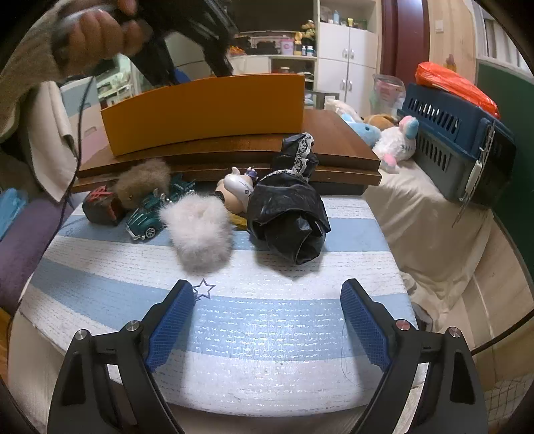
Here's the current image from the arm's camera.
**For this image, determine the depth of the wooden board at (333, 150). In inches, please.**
7.1

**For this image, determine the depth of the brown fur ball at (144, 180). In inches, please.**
6.0

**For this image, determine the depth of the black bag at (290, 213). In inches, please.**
4.5

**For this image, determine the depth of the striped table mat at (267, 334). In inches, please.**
3.9

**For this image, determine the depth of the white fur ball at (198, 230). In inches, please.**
4.7

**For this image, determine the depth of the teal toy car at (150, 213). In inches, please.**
5.8

